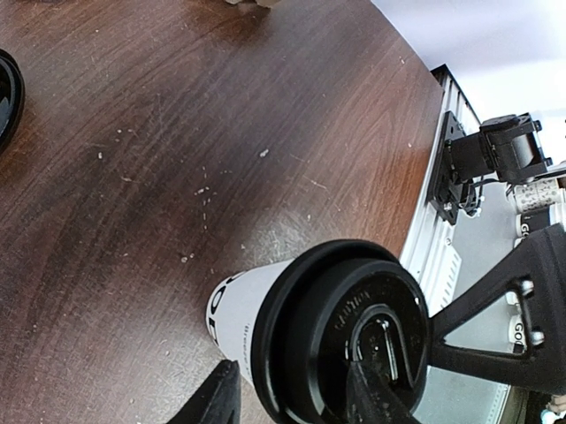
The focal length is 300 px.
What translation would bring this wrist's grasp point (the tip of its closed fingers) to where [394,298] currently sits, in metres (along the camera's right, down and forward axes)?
(0.038, -0.024, 0.012)

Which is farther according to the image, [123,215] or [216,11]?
[216,11]

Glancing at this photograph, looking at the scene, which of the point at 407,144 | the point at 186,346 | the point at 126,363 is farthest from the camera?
the point at 407,144

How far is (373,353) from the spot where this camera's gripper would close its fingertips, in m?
0.030

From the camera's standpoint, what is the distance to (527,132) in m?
0.263

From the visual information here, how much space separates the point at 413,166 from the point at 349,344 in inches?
12.10

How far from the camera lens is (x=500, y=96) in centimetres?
46.0

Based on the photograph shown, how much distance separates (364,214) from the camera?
11.21 inches

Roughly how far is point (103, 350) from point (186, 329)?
0.058m

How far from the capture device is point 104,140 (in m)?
0.168

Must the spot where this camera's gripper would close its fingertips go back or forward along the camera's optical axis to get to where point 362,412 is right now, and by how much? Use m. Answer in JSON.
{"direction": "back", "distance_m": 0.019}

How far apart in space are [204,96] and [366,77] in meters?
0.211

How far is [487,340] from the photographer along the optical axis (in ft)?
1.376

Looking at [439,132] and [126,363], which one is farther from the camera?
[439,132]

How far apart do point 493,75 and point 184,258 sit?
1.967ft

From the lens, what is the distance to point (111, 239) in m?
0.164

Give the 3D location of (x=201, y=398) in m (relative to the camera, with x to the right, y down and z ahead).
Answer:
(-0.024, 0.047, 0.067)

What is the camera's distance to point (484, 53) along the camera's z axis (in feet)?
1.336

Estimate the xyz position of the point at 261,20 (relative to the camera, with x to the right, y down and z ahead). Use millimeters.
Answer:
(-30, -202, 253)

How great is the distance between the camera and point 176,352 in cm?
17.4

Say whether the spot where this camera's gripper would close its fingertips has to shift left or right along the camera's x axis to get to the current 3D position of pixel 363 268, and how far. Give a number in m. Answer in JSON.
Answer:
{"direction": "right", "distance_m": 0.024}

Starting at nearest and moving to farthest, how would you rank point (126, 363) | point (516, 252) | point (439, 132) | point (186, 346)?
point (516, 252) → point (126, 363) → point (186, 346) → point (439, 132)

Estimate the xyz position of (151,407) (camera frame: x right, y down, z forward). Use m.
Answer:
(-0.093, 0.125, 0.157)

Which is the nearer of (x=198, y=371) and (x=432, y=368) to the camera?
(x=198, y=371)

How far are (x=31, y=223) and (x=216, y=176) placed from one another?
0.133m

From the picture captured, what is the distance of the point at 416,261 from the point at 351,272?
0.257m

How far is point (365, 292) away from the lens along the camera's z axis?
0.099 metres
